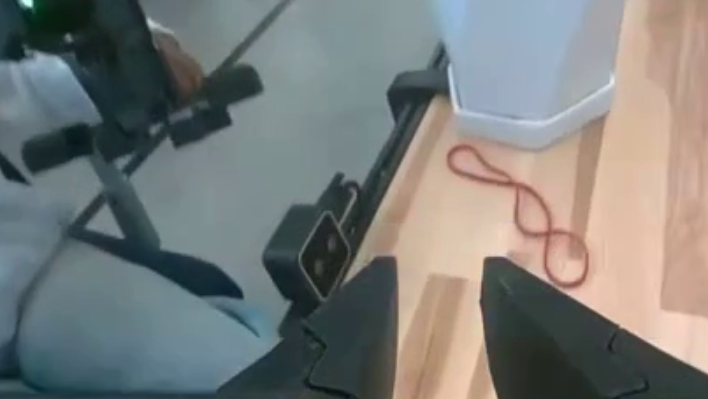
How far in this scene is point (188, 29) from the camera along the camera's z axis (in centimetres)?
296.3

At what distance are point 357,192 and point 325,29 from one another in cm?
229.5

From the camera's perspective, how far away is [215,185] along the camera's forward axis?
6.385 ft

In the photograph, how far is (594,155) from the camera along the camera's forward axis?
38.9 centimetres

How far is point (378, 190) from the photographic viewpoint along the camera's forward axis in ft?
1.40

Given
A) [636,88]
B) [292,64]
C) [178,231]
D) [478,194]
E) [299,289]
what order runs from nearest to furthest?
1. [299,289]
2. [478,194]
3. [636,88]
4. [178,231]
5. [292,64]

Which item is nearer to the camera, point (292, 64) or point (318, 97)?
point (318, 97)

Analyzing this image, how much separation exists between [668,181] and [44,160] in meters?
0.42

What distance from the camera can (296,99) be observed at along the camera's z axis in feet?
7.22

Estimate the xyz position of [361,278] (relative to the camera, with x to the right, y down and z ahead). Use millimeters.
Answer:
(1, 13, 94)

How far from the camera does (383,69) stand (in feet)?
7.19

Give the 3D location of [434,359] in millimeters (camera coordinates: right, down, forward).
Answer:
(45, 88, 316)

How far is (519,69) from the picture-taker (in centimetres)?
36.9

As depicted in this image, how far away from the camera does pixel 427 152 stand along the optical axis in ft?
1.45

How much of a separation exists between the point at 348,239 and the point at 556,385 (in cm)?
31.7

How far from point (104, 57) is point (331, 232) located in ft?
0.57

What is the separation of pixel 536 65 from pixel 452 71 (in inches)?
2.82

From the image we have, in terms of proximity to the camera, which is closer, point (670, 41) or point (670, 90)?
point (670, 90)

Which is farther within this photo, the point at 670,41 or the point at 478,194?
the point at 670,41

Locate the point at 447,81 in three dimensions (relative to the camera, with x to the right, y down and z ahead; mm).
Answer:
(80, -101, 486)

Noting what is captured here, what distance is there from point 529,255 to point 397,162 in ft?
0.45

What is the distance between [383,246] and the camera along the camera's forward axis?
38.5cm

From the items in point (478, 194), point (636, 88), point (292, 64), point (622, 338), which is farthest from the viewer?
point (292, 64)
